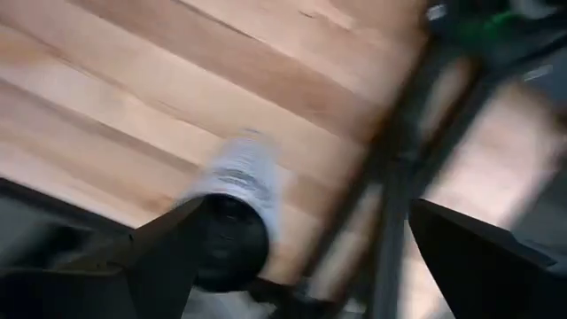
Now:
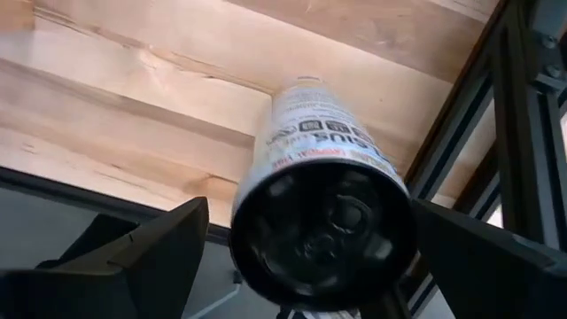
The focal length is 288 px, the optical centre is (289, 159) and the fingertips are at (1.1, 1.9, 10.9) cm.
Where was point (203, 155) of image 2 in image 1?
[158, 178]
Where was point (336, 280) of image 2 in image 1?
[226, 273]
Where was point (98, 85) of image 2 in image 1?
[88, 114]
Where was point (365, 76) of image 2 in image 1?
[298, 134]
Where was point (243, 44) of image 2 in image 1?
[208, 98]
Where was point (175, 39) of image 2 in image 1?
[155, 87]
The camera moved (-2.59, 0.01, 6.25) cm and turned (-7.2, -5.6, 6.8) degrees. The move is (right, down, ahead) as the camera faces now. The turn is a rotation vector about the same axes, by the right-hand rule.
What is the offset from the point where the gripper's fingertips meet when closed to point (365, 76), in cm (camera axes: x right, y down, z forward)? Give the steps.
Same point in image 1: (298, 134)
Lens distortion: small
With the camera's turn undone = (298, 134) rotated by (7.2, 5.6, -6.8) degrees = (321, 94)
Shift in x = 321 - 365 = -44 px
Pixels from centre = 321 - 289 = 32 px
Depth = (focal length × move right - pixels from centre × move ahead) / shift = (288 × (-2.59) - 32 × 6.25) / (-44) = (-745.92 - 200) / (-44) = -945.92 / (-44) = 21.5 cm
Right of the camera = (x - centre x) × depth / focal length = (365 - 289) × 21.5 / 288 = 5.7 cm
Down from the camera = (y - centre y) × depth / focal length = (76 - 159) × 21.5 / 288 = -6.2 cm
From the fingertips = (right, down, depth) - fingertips = (5.7, -6.2, 21.5) - (1.1, 1.9, 10.9) = (4.6, -8.1, 10.6) cm
If I closed now, would that point be between the fingertips? no
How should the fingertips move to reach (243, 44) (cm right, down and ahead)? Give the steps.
Same point in image 1: (208, 98)
Lens distortion: small
With the camera's turn undone = (208, 98) rotated by (7.2, 5.6, -6.8) degrees = (227, 70)
Shift in y = 70 - 44 = 26 px
Pixels from centre = 70 - 159 = -89 px
Depth = (focal length × move down - pixels from centre × move ahead) / shift = (288 × 0.01 - (-89) × 6.25) / 26 = (2.88 - (-556.25)) / 26 = 559.13 / 26 = 21.5 cm
Right of the camera = (x - centre x) × depth / focal length = (243 - 289) × 21.5 / 288 = -3.4 cm
Down from the camera = (y - centre y) × depth / focal length = (44 - 159) × 21.5 / 288 = -8.6 cm
From the fingertips = (right, down, depth) - fingertips = (-3.4, -8.6, 21.5) - (1.1, 1.9, 10.9) = (-4.5, -10.5, 10.6) cm
If I closed now, would that point be between the fingertips? no
